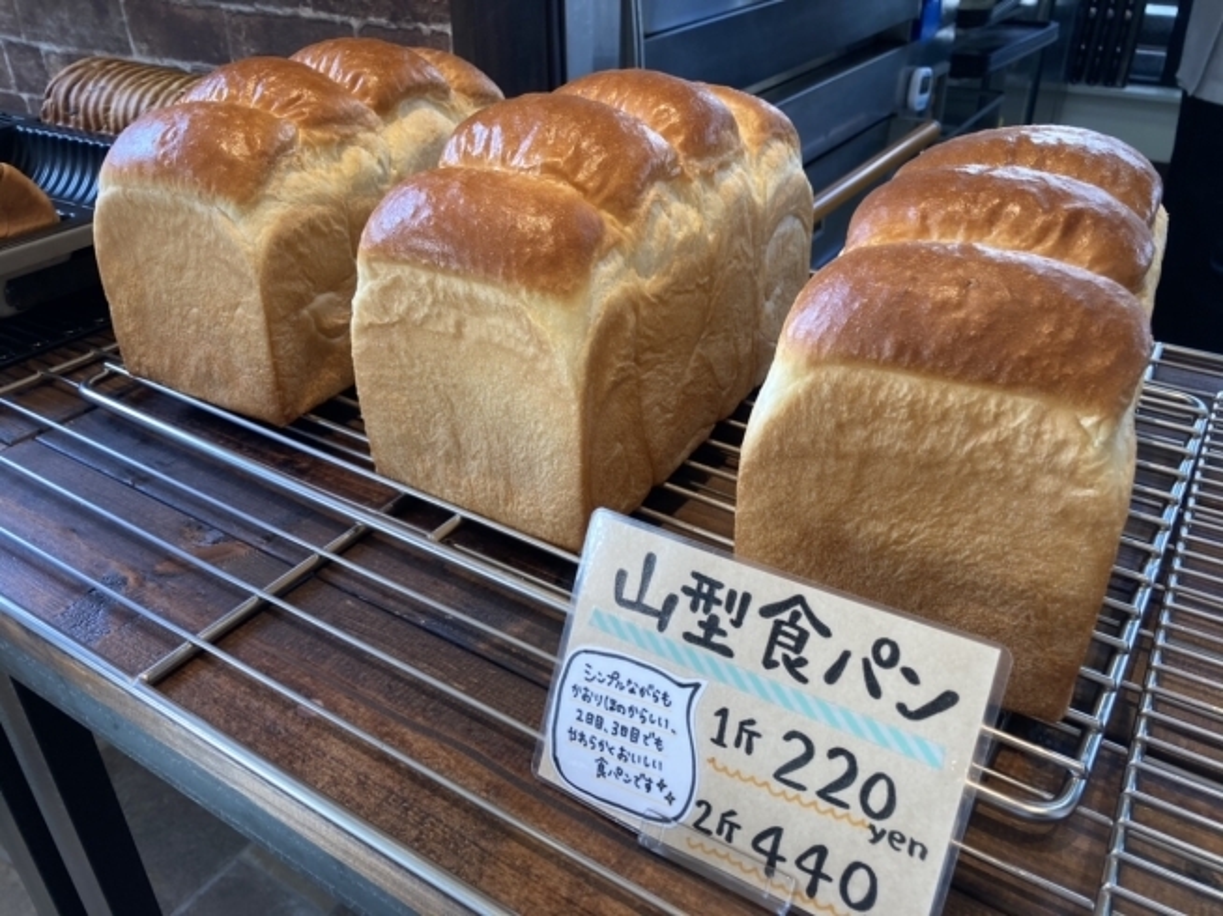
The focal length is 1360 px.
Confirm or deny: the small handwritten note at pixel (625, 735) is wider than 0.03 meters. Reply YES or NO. YES
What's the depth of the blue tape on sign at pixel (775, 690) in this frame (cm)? Roughly 40.9 centimeters from the viewpoint.
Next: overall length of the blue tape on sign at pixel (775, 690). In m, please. 0.113 meters.
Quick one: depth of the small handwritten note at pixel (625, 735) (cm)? That's 42.4 centimeters.
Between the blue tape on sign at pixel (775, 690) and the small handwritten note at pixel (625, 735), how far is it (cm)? Approximately 5.0 centimeters.
